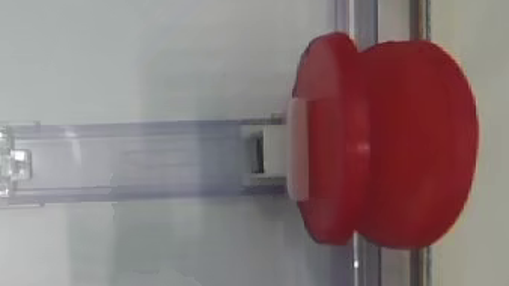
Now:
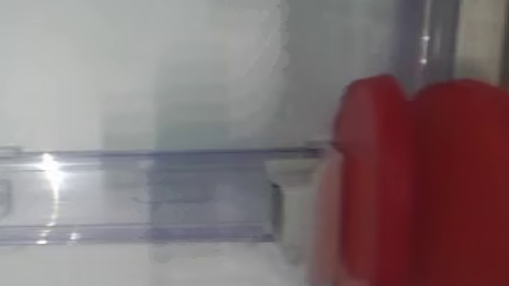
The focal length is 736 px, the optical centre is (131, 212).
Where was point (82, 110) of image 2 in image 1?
[91, 92]
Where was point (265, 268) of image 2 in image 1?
[243, 219]
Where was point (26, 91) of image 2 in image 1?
[46, 77]
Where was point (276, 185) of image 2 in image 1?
[252, 137]
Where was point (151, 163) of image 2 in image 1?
[148, 134]
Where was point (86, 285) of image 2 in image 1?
[95, 240]
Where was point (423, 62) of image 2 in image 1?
hidden
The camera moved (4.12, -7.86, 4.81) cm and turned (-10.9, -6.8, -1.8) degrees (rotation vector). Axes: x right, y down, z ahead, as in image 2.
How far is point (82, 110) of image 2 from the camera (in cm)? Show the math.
Match in image 1: (91, 92)
Lens distortion: small
With the camera's turn undone = (91, 92) rotated by (10.9, 6.8, 1.8) degrees = (185, -58)
Parallax in y = -58 - 110 = -168 px
Pixels from centre = -58 - 212 = -270 px
Depth = (focal length × move down - pixels from centre × move ahead) / parallax = (736 × (-7.86) - (-270) × 4.81) / (-168) = (-5784.96 - (-1298.7)) / (-168) = -4486.26 / (-168) = 26.7 cm
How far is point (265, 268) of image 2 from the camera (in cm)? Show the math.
Match in image 1: (243, 219)
Lens distortion: small
With the camera's turn undone = (243, 219) rotated by (10.9, 6.8, 1.8) degrees = (339, 81)
Parallax in y = 81 - 268 = -187 px
Pixels from centre = 81 - 212 = -131 px
Depth = (focal length × move down - pixels from centre × move ahead) / parallax = (736 × (-7.86) - (-131) × 4.81) / (-187) = (-5784.96 - (-630.11)) / (-187) = -5154.85 / (-187) = 27.6 cm
